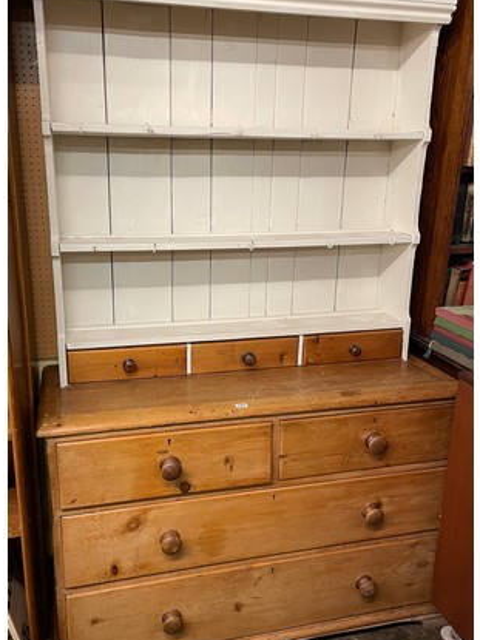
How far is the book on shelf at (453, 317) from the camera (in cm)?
173.5
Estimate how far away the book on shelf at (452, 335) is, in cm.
175.0
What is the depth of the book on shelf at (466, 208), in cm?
180.9
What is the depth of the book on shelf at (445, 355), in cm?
175.2
